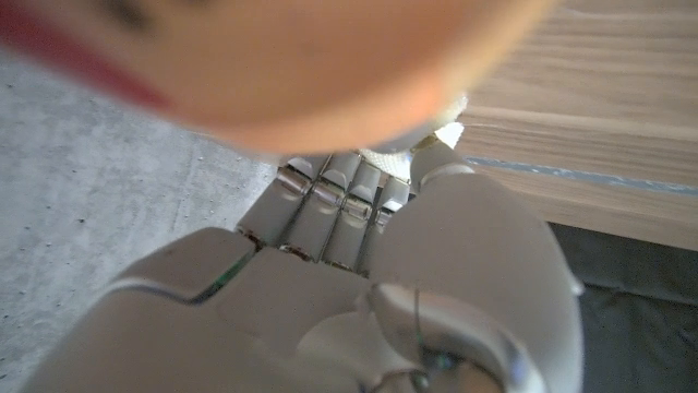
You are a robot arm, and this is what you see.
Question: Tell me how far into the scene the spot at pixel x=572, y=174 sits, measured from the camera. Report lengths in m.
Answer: It's roughly 0.198 m from the lens.

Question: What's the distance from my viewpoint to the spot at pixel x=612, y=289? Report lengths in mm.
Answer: The spot at pixel x=612, y=289 sits about 389 mm away.

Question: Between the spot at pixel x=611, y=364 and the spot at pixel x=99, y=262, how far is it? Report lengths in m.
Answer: approx 0.778 m

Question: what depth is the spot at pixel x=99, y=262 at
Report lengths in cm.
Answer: I'd estimate 34.0 cm.

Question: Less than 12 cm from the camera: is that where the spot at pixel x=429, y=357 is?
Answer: yes

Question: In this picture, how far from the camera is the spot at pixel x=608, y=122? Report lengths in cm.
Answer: It's 12.5 cm away.

